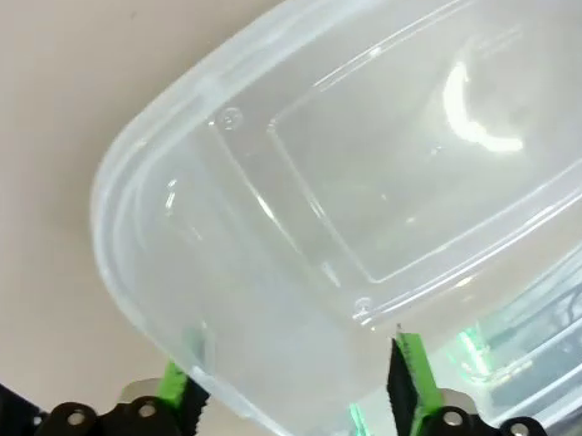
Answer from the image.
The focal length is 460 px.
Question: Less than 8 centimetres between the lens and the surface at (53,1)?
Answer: No.

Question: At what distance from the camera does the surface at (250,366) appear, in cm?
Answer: 26.6 centimetres.

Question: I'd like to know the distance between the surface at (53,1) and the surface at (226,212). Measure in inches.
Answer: 4.9 inches.

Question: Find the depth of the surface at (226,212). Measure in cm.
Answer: 21.6 centimetres.

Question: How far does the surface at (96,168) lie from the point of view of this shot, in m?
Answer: 0.193 metres.

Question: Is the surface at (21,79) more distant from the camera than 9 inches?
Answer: No.

